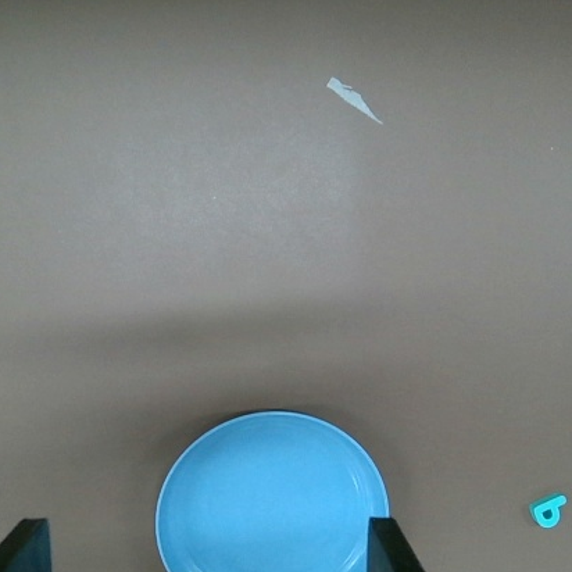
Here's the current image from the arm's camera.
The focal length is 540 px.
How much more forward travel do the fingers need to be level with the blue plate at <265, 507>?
11.7 inches
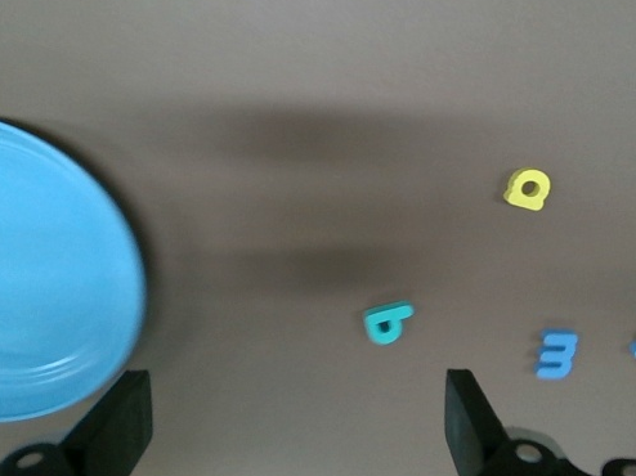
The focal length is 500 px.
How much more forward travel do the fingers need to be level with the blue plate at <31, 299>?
5.8 inches
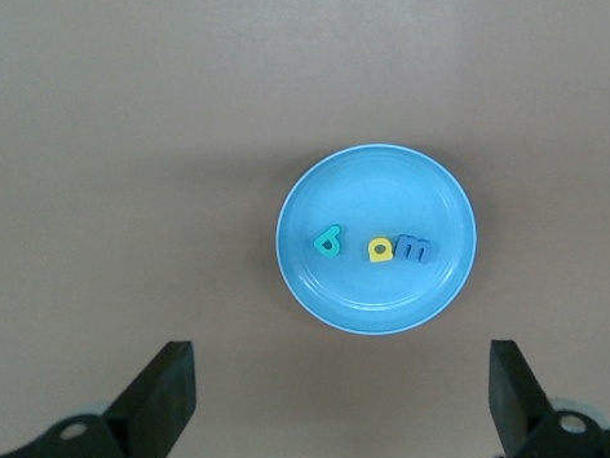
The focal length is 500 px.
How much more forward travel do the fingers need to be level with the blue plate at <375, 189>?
13.4 inches
